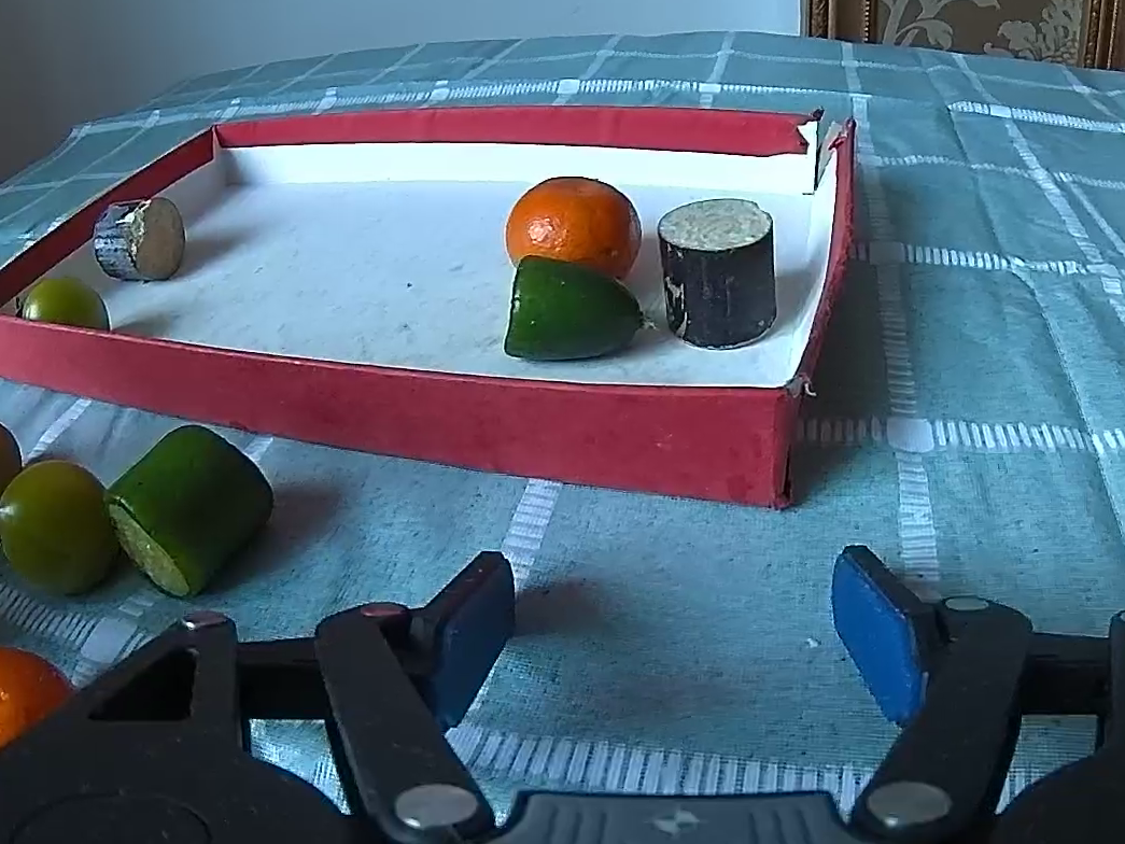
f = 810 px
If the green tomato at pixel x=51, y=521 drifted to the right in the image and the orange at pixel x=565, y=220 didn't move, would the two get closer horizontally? yes
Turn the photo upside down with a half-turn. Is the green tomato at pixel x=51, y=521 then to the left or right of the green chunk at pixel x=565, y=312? right
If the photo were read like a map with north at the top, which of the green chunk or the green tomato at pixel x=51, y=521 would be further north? the green chunk
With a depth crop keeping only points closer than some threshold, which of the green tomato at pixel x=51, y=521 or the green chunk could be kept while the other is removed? the green tomato
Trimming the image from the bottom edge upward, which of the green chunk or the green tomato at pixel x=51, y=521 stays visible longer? the green chunk
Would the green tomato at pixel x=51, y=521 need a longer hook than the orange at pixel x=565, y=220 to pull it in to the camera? no
